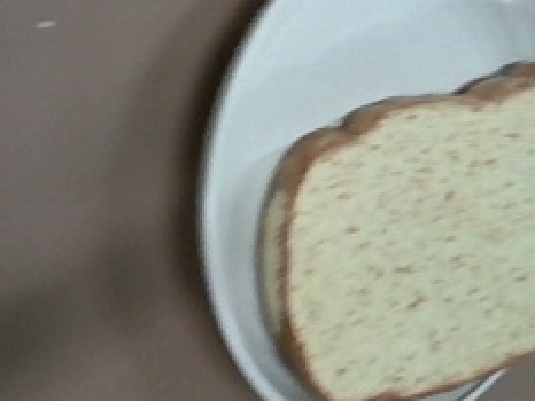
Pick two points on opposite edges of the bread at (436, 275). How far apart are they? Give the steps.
Actual size ≈ 11.5 cm
Opposite edges: (388, 99), (466, 381)
Size in the image = √((466 − 388)² + (381 − 99)²) = 293 px
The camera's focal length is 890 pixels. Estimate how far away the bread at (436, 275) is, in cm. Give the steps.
Depth = focal length × actual size / size in the image = 890 × 11.5 / 293 = 34.9 cm
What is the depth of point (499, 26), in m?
0.369
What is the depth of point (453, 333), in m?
0.336
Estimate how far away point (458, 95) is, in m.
0.337
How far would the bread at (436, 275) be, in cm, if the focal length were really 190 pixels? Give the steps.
Depth = focal length × actual size / size in the image = 190 × 11.5 / 293 = 7.5 cm
